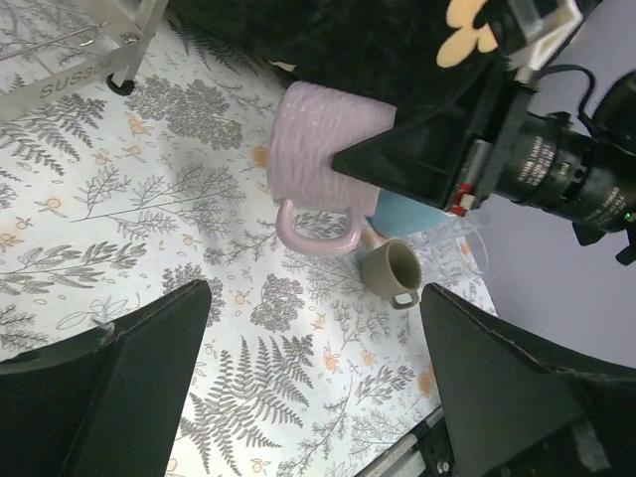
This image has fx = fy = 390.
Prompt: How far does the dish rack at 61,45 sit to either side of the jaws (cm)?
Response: I'd say 22.9 cm left.

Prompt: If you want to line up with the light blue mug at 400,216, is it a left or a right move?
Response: Right.

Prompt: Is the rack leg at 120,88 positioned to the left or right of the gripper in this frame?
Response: Left for the rack leg at 120,88.

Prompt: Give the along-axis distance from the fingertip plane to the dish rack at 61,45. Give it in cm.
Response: Something like 27.7 cm.

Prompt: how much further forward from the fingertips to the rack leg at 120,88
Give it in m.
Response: About 0.261 m along the axis.

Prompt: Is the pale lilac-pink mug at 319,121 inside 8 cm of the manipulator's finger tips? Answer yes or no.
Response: No

